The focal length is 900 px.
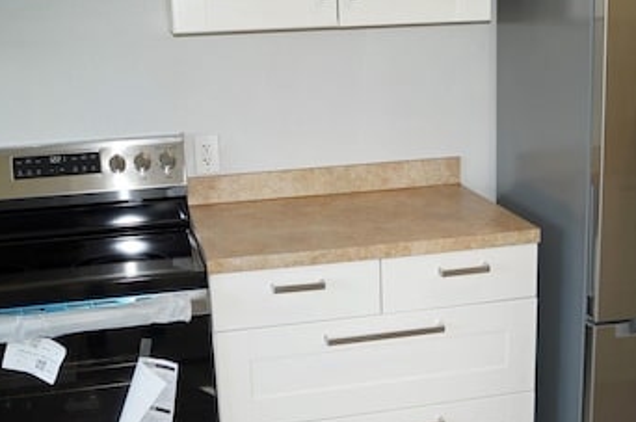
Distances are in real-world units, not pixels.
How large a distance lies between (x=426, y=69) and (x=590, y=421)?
3.86 feet

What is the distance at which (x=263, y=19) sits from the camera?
2412 millimetres

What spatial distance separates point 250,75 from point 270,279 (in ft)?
2.46

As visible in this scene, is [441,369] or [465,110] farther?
[465,110]

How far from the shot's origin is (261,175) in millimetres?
2794

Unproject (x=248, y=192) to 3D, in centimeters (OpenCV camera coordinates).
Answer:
(-21, -6, 280)

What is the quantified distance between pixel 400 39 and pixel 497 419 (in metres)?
1.19

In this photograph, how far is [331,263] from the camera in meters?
2.29

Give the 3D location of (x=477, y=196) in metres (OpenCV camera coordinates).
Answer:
(0.49, -0.05, 2.77)

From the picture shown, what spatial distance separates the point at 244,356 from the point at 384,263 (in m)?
0.43

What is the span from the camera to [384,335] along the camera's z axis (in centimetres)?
238

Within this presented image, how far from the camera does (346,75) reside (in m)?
2.81

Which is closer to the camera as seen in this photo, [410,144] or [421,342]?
[421,342]

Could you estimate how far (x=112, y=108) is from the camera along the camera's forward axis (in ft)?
8.77

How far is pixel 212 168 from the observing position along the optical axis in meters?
2.75

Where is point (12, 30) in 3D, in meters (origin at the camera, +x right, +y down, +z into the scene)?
(-0.86, -0.51, 2.59)

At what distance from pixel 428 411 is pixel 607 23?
112 cm

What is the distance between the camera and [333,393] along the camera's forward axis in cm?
239

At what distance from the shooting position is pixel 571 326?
243cm

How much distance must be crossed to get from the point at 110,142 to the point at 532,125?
1.22 m

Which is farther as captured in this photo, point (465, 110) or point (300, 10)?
point (465, 110)
